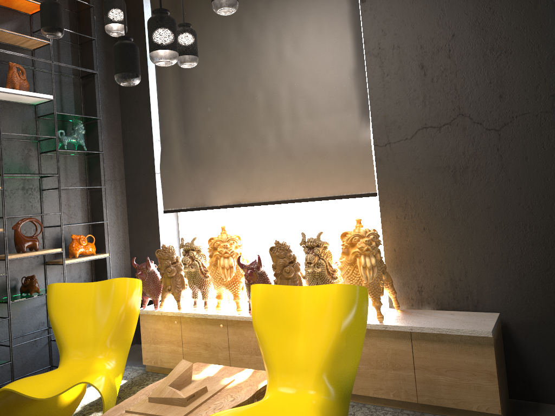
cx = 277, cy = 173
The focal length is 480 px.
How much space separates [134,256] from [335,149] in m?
2.45

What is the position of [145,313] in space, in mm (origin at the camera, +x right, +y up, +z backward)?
(-1079, -1150, -3918)

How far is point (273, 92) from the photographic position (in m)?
4.07

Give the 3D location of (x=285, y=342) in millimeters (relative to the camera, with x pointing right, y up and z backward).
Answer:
(43, -871, -2465)

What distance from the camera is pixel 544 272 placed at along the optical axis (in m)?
2.85

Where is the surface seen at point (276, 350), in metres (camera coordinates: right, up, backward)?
(0.00, -0.91, -2.46)

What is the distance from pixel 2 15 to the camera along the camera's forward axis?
13.8 feet

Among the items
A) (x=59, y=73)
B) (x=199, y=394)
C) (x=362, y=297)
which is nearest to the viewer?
(x=362, y=297)

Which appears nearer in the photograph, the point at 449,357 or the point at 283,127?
the point at 449,357

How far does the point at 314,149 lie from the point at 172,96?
162 cm

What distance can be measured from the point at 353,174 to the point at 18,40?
3.12 meters

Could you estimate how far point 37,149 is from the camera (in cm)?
437

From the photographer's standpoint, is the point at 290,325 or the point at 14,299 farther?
the point at 14,299

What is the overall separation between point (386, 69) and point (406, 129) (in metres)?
0.45

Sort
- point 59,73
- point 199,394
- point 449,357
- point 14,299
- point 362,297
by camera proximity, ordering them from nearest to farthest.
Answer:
point 362,297 → point 199,394 → point 449,357 → point 14,299 → point 59,73

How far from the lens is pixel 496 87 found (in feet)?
9.80

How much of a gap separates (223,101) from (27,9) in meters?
1.95

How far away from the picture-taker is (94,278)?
15.6 ft

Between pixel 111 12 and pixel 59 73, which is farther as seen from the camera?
pixel 59 73

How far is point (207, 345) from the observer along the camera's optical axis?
3.64 m

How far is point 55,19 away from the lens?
2742 mm

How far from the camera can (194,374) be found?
2.96 meters

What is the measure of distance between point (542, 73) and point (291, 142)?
1.87m
